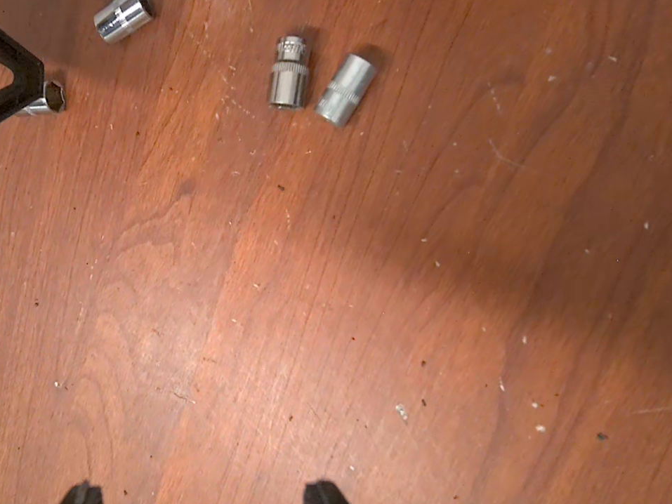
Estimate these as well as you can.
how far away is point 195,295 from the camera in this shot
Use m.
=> The camera is 0.212 metres from point 195,295.
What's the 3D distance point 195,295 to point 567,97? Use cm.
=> About 15.9 centimetres apart.
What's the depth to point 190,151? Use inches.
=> Somewhere near 8.2 inches.
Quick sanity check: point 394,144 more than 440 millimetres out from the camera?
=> Nope.
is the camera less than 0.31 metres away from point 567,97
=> Yep.
